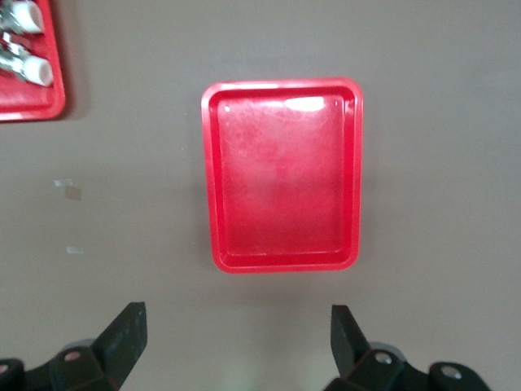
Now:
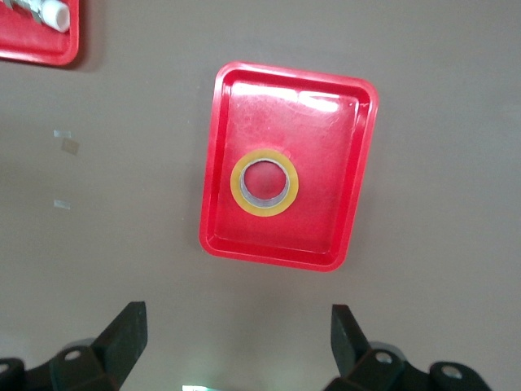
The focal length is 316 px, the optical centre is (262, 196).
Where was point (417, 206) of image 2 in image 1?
[419, 189]
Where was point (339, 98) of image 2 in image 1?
[324, 99]
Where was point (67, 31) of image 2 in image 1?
[52, 84]
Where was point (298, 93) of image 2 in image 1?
[283, 102]
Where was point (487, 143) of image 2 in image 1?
[476, 116]
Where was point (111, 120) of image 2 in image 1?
[108, 161]
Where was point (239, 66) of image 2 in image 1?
[222, 86]
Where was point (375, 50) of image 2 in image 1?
[350, 47]
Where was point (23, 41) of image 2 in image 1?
[11, 102]
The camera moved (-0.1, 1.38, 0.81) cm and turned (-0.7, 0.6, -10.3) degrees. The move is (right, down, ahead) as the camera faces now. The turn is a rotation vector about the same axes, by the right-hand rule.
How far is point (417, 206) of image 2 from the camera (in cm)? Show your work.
In image 1: (419, 189)
Lens distortion: small
Corrected for the turn = (419, 189) rotated by (0.7, -0.6, 10.3) degrees = (414, 213)
Shift in y = 213 - 206 = 7 px, too small to triangulate
Estimated depth ~ 56.4 cm
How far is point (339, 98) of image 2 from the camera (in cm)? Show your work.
In image 1: (324, 99)
Lens distortion: small
Corrected for the turn = (324, 99) rotated by (0.7, -0.6, 10.3) degrees = (338, 107)
Shift in y = 107 - 98 = 9 px, too small to triangulate
Estimated depth ~ 52.7 cm
